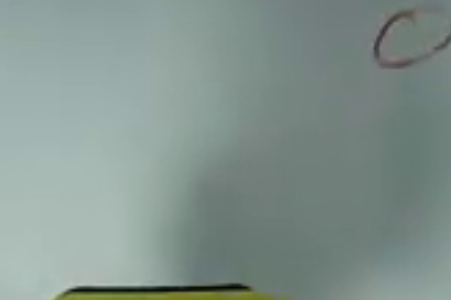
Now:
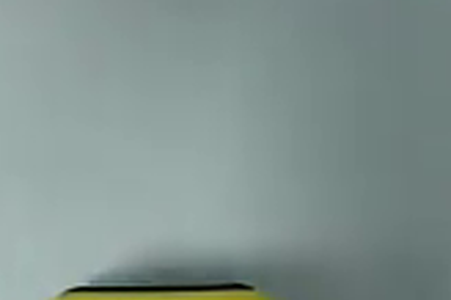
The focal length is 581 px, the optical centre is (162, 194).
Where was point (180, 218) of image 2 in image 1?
out of view
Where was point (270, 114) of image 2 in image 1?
out of view
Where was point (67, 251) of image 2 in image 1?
out of view
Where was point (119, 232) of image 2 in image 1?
out of view
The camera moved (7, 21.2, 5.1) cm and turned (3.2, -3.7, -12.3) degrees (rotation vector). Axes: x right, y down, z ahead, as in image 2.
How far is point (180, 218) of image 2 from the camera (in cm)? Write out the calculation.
Same point in image 1: out of view, so can't triangulate
Estimated depth ≈ 13.4 cm
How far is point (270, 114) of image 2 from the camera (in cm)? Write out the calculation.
Same point in image 1: out of view, so can't triangulate
Estimated depth ≈ 13.7 cm
